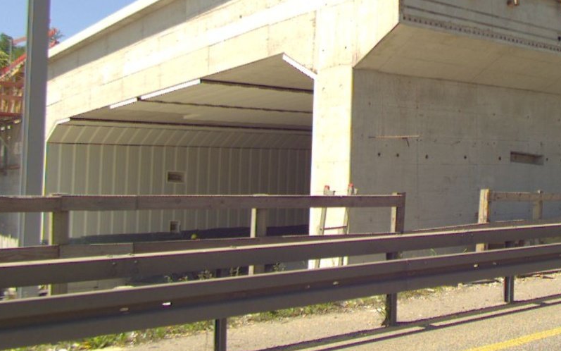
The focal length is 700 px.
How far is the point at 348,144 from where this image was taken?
39.4 ft

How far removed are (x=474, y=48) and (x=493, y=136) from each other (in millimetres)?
2377

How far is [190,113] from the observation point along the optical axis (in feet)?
77.0

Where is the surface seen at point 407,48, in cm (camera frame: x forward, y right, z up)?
(1182, 217, 210)

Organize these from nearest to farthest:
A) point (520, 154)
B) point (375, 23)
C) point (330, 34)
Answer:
point (375, 23) → point (330, 34) → point (520, 154)

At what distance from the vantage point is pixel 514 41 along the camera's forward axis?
12.8 m

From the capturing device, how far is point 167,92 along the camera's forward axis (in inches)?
715

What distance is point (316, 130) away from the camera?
41.8 ft

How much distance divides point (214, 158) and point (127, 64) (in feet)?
32.9

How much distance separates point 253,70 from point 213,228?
14751 mm

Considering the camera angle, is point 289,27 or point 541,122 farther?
point 541,122

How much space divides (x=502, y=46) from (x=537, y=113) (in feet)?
9.61

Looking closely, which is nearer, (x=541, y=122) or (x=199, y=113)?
(x=541, y=122)

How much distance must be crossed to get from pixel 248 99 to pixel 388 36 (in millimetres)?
8454

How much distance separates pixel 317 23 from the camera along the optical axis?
1287 centimetres

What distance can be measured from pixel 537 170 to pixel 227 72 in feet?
23.6

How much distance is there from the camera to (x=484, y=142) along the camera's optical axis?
1396 cm

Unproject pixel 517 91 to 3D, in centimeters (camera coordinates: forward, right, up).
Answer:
(1455, 508, 174)

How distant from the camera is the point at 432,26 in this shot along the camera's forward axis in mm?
11479

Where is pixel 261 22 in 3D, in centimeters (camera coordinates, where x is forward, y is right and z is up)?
(1442, -37, 302)

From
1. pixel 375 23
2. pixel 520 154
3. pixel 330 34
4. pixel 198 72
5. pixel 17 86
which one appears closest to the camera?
pixel 375 23

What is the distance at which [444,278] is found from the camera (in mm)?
7044

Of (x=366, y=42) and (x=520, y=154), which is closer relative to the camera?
(x=366, y=42)
